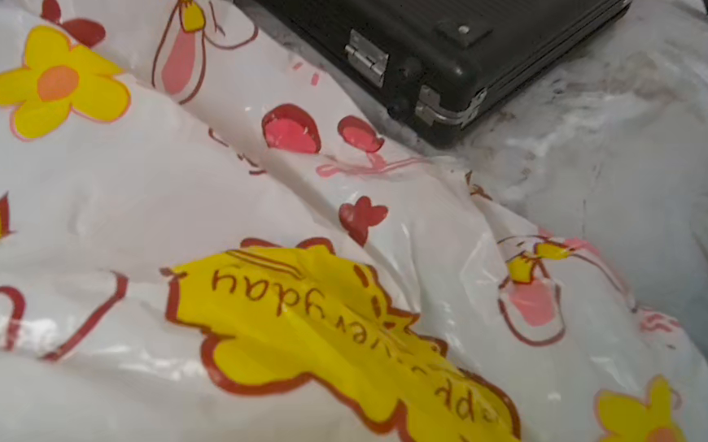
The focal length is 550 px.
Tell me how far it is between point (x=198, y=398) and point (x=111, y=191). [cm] About 6 cm.
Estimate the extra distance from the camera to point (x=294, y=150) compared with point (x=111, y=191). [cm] About 5 cm.
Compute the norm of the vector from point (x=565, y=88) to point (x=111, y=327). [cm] About 36 cm.
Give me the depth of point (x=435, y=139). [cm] About 35 cm.
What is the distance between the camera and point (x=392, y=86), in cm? About 35 cm.
